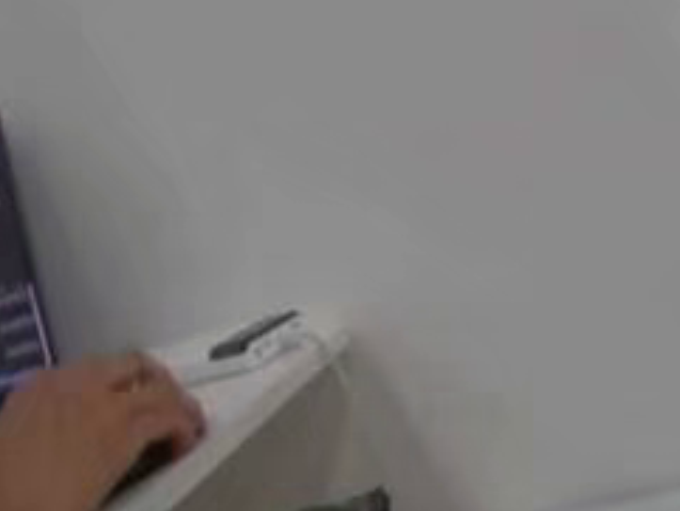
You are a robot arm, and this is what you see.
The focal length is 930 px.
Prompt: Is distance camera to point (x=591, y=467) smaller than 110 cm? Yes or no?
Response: Yes

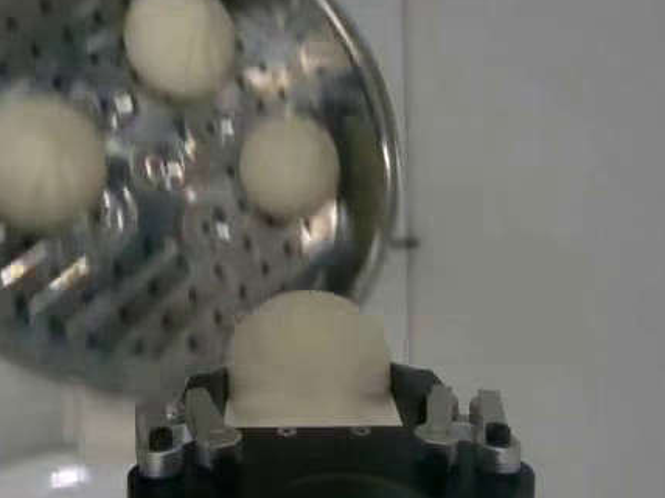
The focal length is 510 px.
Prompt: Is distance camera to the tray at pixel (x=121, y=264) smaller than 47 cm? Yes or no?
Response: Yes

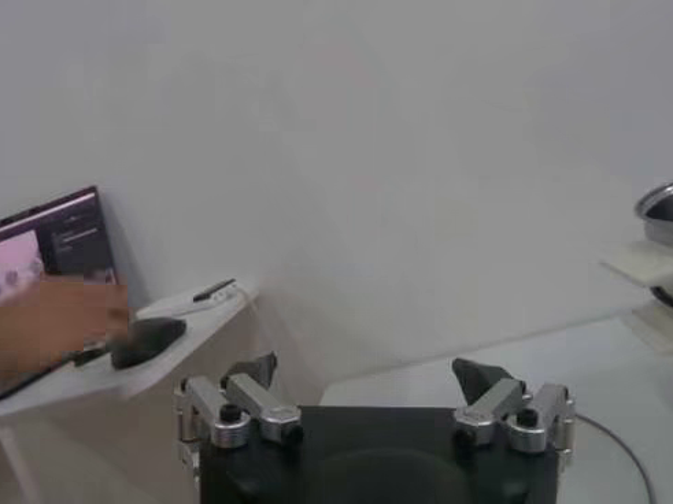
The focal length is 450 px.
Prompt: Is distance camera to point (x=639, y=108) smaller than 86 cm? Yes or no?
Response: Yes

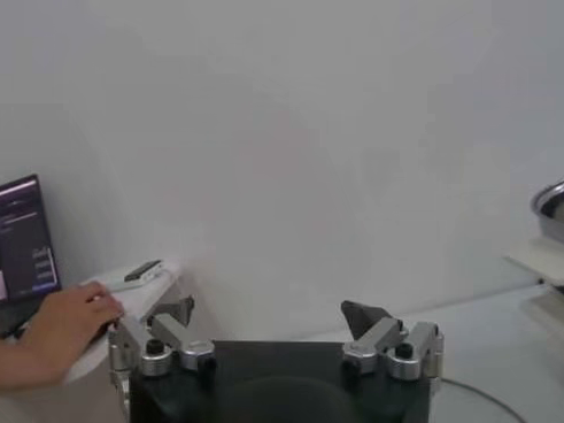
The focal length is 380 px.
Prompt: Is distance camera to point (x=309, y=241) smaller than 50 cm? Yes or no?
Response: No

